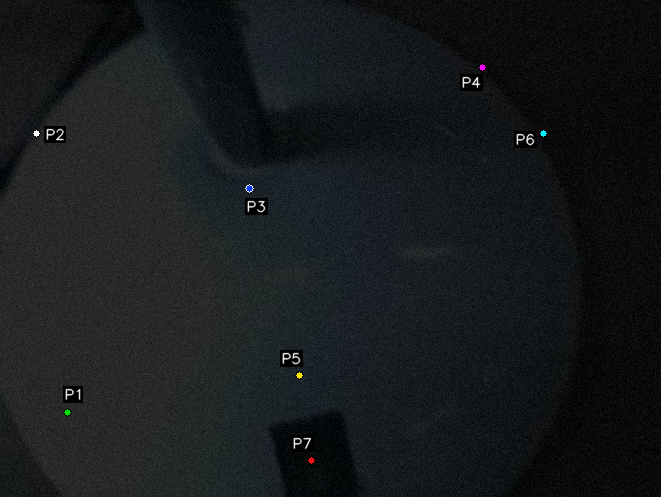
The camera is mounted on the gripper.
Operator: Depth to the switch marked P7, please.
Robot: 19 cm
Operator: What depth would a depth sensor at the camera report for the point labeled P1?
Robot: 21 cm
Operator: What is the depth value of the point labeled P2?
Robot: 22 cm
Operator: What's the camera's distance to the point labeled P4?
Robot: 23 cm
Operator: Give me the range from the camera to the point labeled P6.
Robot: 22 cm
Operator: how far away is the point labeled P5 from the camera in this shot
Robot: 21 cm
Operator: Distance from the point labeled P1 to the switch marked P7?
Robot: 6 cm
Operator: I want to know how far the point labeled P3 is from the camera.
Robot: 21 cm
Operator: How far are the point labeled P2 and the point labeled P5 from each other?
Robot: 8 cm
